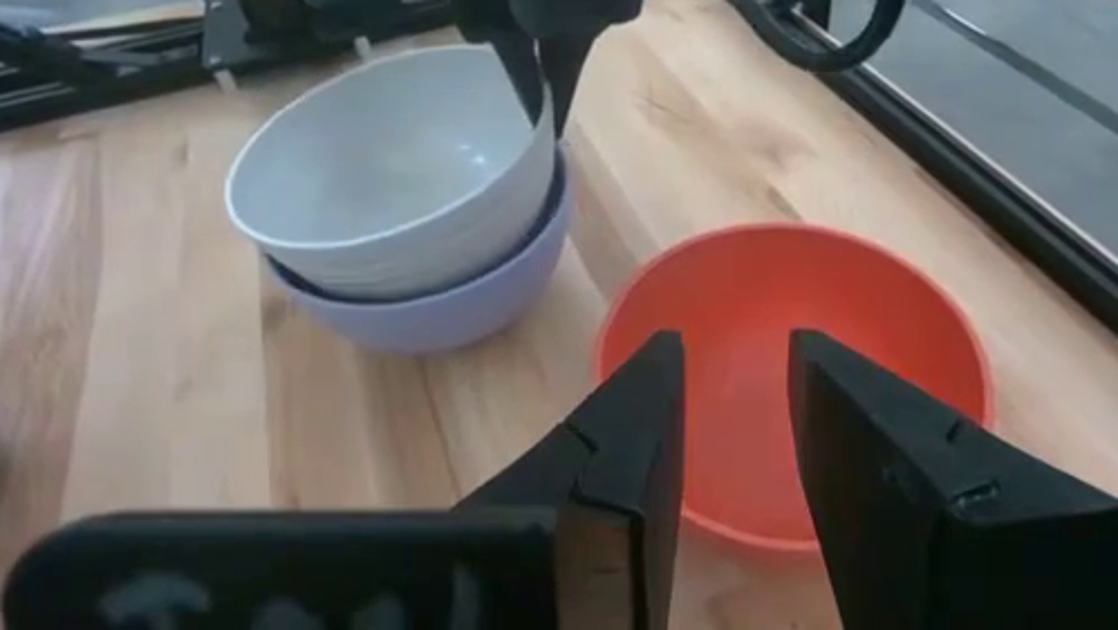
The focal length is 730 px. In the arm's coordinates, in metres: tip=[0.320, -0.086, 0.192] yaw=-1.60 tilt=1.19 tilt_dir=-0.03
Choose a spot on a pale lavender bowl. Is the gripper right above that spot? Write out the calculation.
Pale lavender bowl: at (431, 299)
Where the gripper would land: below the image
Error right in the image ≈ -0.111 m
Error up in the image ≈ 0.138 m
Image right, in the arm's axes = (cos(yaw), sin(yaw)) = (cos(-1.60), sin(-1.60)) = (-0.029, -1.000)
Image up, in the arm's axes = (-sin(yaw), cos(yaw)) = (1.000, -0.029)
Move = error right · image right + error up · image up = -0.111 · (-0.029, -1.000) + 0.138 · (1.000, -0.029) = (0.141, 0.107) m
Goal = tip + move = (0.320, -0.086) + (0.141, 0.107) = (0.461, 0.021) m
Length of the move = √(0.141² + 0.107²) = 0.177 m
Lined up (within 0.02 m)? 0.177 ≥ 0.02, so no
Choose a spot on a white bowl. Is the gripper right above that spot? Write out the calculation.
White bowl: at (384, 160)
Where the gripper would land: below the image
Error right in the image ≈ -0.158 m
Error up in the image ≈ 0.233 m
Image right, in the arm's axes = (cos(yaw), sin(yaw)) = (cos(-1.60), sin(-1.60)) = (-0.029, -1.000)
Image up, in the arm's axes = (-sin(yaw), cos(yaw)) = (1.000, -0.029)
Move = error right · image right + error up · image up = -0.158 · (-0.029, -1.000) + 0.233 · (1.000, -0.029) = (0.238, 0.151) m
Goal = tip + move = (0.320, -0.086) + (0.238, 0.151) = (0.558, 0.065) m
Length of the move = √(0.238² + 0.151²) = 0.282 m
Lined up (within 0.02 m)? 0.282 ≥ 0.02, so no
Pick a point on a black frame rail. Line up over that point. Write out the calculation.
Black frame rail: at (1022, 207)
Where the gripper would land: below the image
Error right in the image ≈ 0.193 m
Error up in the image ≈ 0.248 m
Image right, in the arm's axes = (cos(yaw), sin(yaw)) = (cos(-1.60), sin(-1.60)) = (-0.029, -1.000)
Image up, in the arm's axes = (-sin(yaw), cos(yaw)) = (1.000, -0.029)
Move = error right · image right + error up · image up = 0.193 · (-0.029, -1.000) + 0.248 · (1.000, -0.029) = (0.242, -0.200) m
Goal = tip + move = (0.320, -0.086) + (0.242, -0.200) = (0.562, -0.286) m
Length of the move = √(0.242² + (-0.200)²) = 0.314 m
Lined up before moving (within 0.02 m)? 0.314 ≥ 0.02, so no
